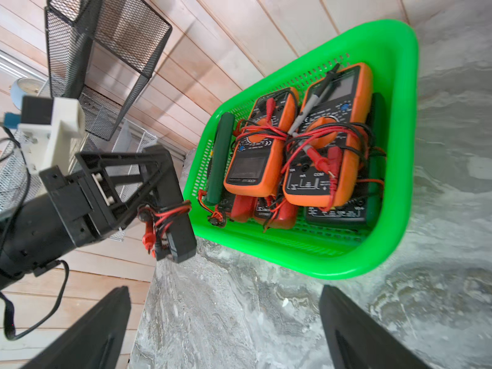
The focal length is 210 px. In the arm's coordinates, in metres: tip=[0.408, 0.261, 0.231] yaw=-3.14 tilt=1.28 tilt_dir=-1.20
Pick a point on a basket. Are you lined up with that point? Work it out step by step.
Basket: at (406, 80)
Spot straight below the gripper: (392, 327)
Error right in the image ≈ 0.109 m
Error up in the image ≈ 0.162 m
Image right, in the arm's axes = (cos(yaw), sin(yaw)) = (cos(-3.14), sin(-3.14)) = (-1.000, -0.002)
Image up, in the arm's axes = (-sin(yaw), cos(yaw)) = (0.002, -1.000)
Move = error right × image right + error up × image up = 0.109 × (-1.000, -0.002) + 0.162 × (0.002, -1.000) = (-0.109, -0.162) m
New position = tip + move = (0.408, 0.261) + (-0.109, -0.162) = (0.299, 0.099) m
Distance to move = √((-0.109)² + (-0.162)²) = 0.195 m
Lined up (within 0.02 m)? 0.195 ≥ 0.02, so no
